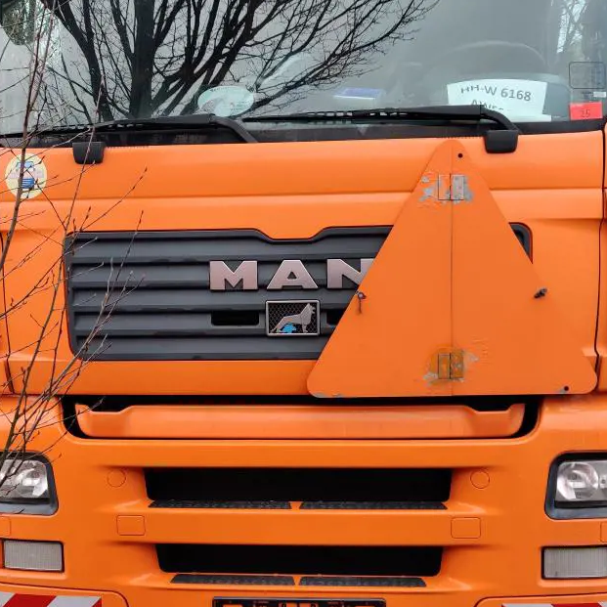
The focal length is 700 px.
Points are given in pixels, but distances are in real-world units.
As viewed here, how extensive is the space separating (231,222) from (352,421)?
0.75 meters

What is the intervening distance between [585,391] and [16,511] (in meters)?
1.89

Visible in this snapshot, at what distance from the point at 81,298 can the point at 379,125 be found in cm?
114

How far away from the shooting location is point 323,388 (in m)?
2.21

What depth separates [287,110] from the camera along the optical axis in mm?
2353

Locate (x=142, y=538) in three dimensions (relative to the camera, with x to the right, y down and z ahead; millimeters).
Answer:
(-526, 764, 2256)

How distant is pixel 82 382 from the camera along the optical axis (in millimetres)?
2287

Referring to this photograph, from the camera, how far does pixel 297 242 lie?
7.31ft

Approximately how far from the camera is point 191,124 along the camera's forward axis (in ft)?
7.50

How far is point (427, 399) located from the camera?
7.48ft

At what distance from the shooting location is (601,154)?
7.33 ft

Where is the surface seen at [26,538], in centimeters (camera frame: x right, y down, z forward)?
(-92, 78, 230)

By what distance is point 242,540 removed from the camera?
2.25 meters

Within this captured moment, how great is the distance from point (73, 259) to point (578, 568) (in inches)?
75.0

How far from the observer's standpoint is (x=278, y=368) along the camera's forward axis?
226 centimetres

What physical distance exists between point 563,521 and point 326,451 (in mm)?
770

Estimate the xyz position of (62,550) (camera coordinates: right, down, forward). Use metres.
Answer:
(-0.80, 0.82, 2.30)

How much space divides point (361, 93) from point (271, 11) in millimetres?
435
